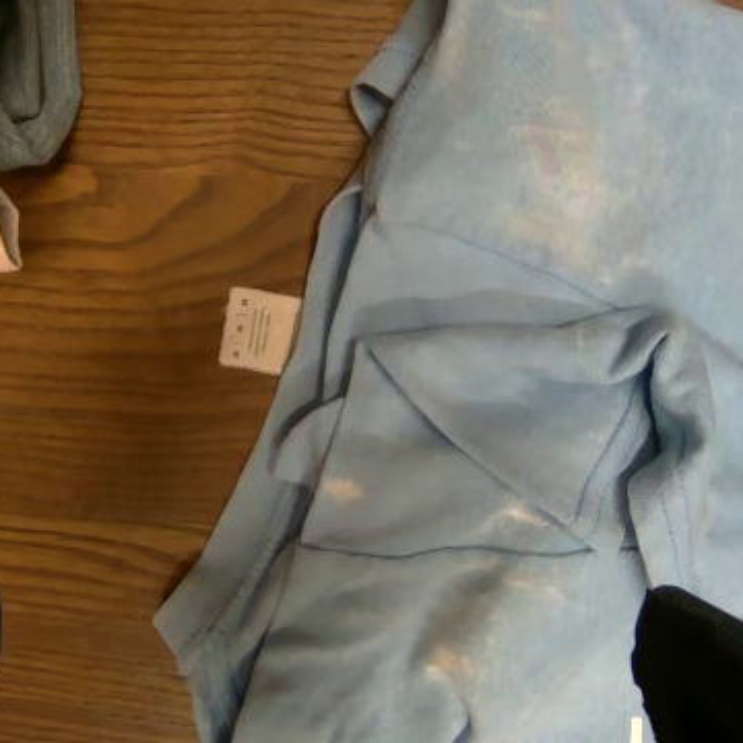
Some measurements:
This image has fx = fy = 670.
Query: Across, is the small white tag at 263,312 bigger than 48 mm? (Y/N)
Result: N
